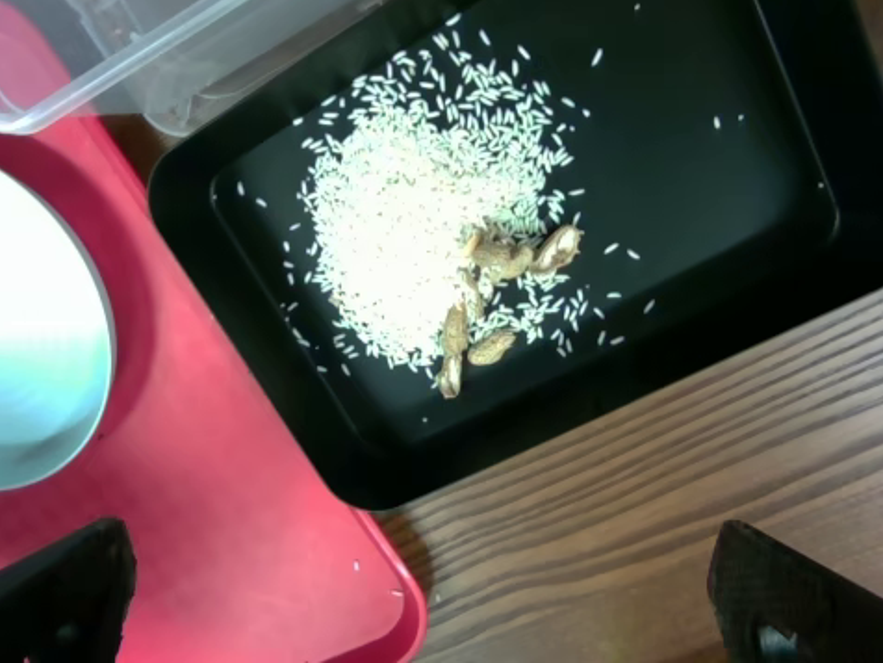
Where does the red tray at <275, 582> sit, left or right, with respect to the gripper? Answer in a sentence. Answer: In this image, the red tray at <275, 582> sits on the gripper's left.
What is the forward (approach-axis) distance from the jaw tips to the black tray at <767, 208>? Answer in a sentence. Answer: Moving straight along its axis, the tool tip reaches the level of the black tray at <767, 208> after 19.1 cm.
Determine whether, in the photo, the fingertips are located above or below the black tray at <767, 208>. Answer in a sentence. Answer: In the photo, the fingertips are below the black tray at <767, 208>.
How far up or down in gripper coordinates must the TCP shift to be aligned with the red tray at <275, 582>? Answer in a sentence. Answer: In the end effector's frame, the vertical correction needed to align with the red tray at <275, 582> is 21.2 cm down.
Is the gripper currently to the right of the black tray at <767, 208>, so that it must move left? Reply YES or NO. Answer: NO
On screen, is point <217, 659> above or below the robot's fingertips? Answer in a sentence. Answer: Point <217, 659> appears below the robot's fingertips in the picture.
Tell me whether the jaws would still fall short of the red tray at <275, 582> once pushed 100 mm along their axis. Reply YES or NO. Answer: YES
